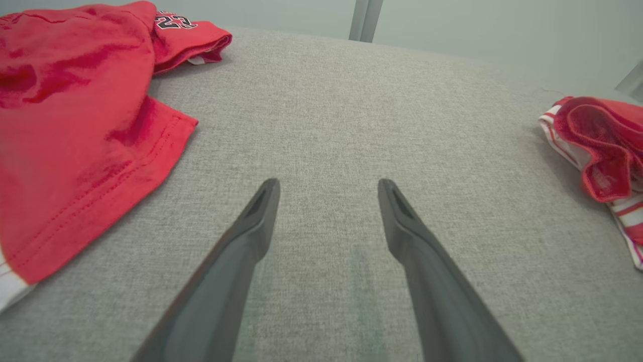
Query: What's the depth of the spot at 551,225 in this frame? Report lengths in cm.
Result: About 15.9 centimetres.
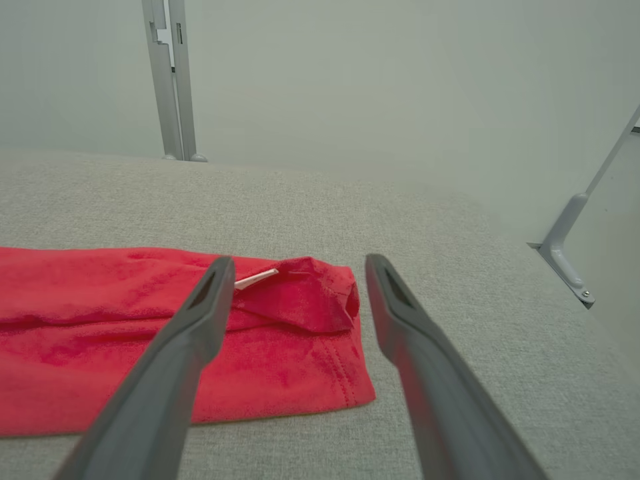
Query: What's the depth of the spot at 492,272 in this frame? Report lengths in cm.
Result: About 32.6 centimetres.
